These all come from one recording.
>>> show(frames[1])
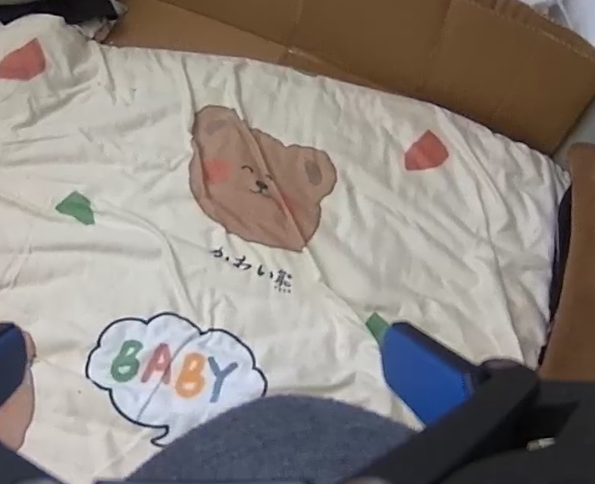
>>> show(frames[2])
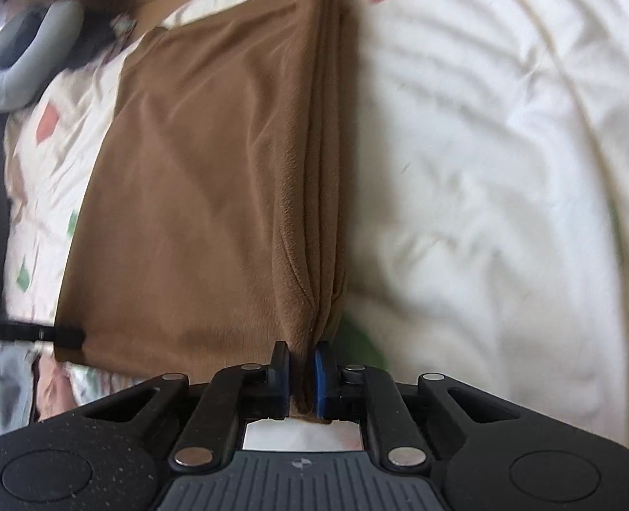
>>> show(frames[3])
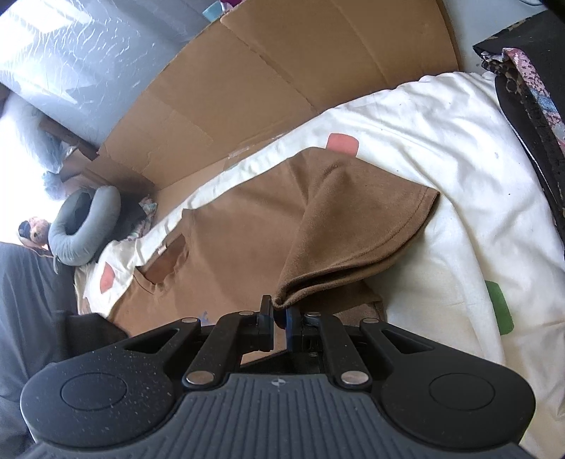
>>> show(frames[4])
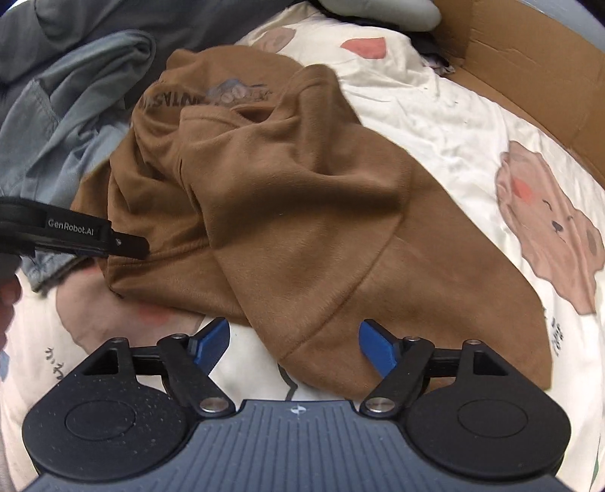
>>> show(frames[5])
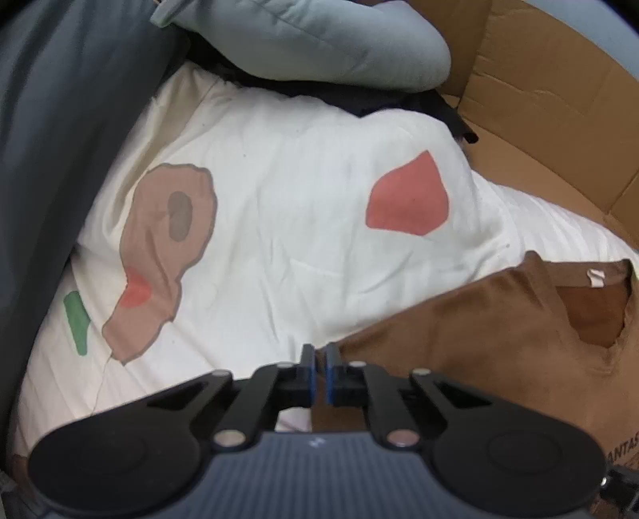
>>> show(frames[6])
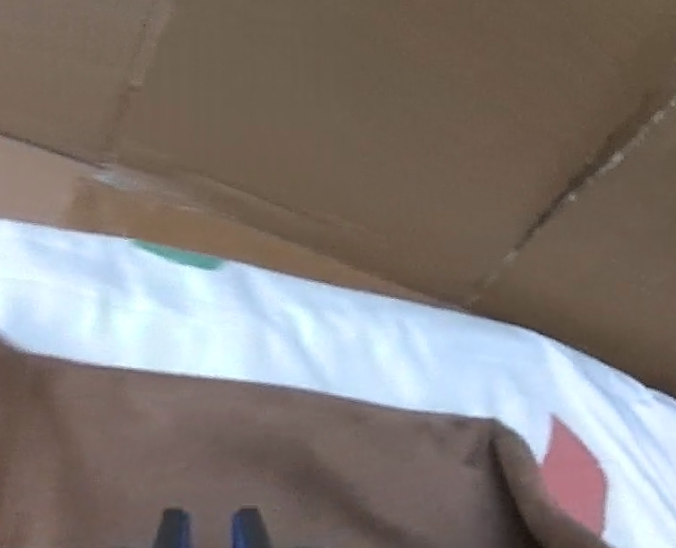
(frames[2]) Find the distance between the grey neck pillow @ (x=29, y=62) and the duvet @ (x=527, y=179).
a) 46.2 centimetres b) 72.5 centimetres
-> b)
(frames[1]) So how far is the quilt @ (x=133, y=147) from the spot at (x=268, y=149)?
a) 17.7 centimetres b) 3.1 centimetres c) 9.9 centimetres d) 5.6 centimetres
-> a)
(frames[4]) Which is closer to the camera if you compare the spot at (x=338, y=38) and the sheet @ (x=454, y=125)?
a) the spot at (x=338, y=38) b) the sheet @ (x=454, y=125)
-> b)
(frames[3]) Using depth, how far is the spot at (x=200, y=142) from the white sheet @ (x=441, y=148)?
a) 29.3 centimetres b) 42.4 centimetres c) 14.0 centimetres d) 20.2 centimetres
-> b)
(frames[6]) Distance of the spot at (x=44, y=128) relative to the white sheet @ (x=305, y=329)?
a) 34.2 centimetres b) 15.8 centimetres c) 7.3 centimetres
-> b)
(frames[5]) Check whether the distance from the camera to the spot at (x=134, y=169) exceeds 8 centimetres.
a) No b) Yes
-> b)
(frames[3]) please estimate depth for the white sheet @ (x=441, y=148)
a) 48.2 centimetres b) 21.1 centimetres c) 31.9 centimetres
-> b)
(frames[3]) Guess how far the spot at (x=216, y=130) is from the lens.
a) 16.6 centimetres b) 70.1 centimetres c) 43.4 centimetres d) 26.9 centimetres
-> c)
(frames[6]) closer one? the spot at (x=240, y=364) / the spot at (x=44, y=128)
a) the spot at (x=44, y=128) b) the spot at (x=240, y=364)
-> b)
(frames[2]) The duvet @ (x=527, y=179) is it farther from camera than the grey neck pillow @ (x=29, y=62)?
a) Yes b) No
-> b)
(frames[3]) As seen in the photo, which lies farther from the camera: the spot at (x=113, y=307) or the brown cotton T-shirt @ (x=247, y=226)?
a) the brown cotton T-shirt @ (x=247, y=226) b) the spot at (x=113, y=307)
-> b)
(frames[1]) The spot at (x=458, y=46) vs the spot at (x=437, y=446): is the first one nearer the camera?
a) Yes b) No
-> b)
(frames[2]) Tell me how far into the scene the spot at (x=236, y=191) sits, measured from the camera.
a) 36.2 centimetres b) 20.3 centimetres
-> b)
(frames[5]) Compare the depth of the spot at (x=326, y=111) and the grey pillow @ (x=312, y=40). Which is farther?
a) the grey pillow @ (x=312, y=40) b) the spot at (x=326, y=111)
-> b)
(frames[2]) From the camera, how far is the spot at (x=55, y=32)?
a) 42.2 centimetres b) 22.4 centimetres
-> a)
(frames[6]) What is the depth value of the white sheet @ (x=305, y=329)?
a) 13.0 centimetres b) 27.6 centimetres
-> b)
